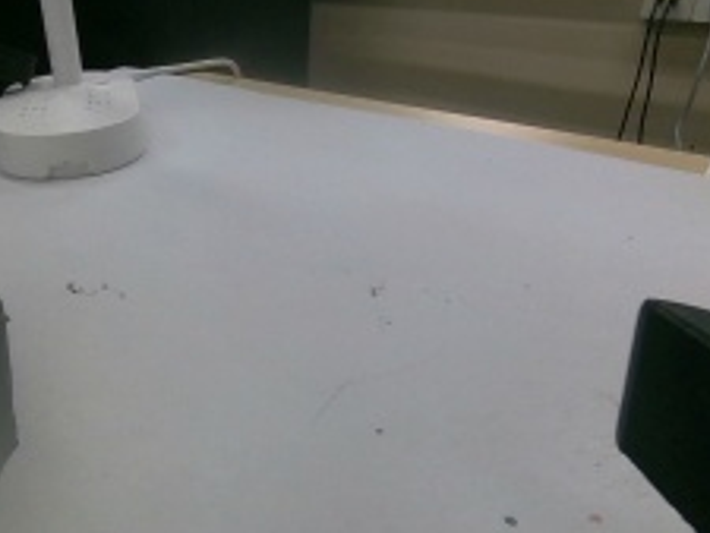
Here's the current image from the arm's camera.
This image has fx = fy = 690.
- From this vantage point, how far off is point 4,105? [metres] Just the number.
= 0.447
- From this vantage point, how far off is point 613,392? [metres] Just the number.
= 0.235
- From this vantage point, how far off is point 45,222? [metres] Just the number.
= 0.347
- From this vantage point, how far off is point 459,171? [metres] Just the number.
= 0.420
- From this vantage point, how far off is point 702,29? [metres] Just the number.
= 1.360
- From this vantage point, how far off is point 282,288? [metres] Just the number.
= 0.290
